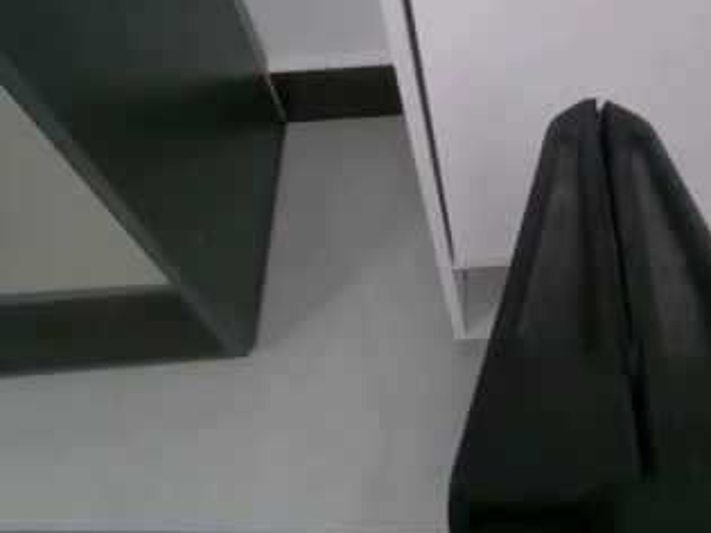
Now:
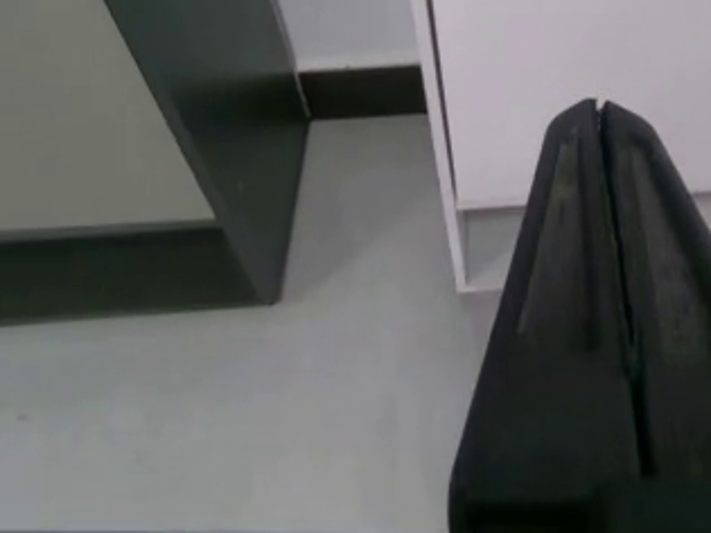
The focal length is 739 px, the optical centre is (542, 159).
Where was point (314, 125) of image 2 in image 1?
[291, 128]
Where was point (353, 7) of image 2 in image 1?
[329, 2]
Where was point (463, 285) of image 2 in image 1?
[461, 331]
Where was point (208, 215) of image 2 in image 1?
[161, 279]
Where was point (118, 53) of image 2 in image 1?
[21, 124]
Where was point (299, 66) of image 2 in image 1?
[269, 66]
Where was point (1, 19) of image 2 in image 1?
out of view
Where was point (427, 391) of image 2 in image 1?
[422, 460]
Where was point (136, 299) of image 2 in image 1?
[89, 350]
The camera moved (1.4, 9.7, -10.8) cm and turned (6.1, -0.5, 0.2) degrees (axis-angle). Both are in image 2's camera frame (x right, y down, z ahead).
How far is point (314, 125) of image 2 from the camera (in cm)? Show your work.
In image 1: (291, 128)
Lens distortion: small
With the camera's turn undone = (291, 128) rotated by (-6.1, 0.5, -0.2) degrees = (298, 208)
Disparity in y = 208 − 125 = 83 px
Pixels from centre = 208 − 159 = 49 px
Depth = (focal length × move down − pixels from centre × move ahead) / disparity = (739 × 9.7 − 49 × (-10.8)) / 83 = (7168.3 − (-529.2)) / 83 = 7697.5 / 83 = 92.7 cm
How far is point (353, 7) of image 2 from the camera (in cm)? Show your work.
In image 1: (329, 2)
Lens distortion: small
With the camera's turn undone = (329, 2) rotated by (-6.1, 0.5, -0.2) degrees = (339, 84)
Disparity in y = 84 − 7 = 77 px
Pixels from centre = 84 − 159 = -75 px
Depth = (focal length × move down − pixels from centre × move ahead) / disparity = (739 × 9.7 − (-75) × (-10.8)) / 77 = (7168.3 − 810) / 77 = 6358.3 / 77 = 82.6 cm
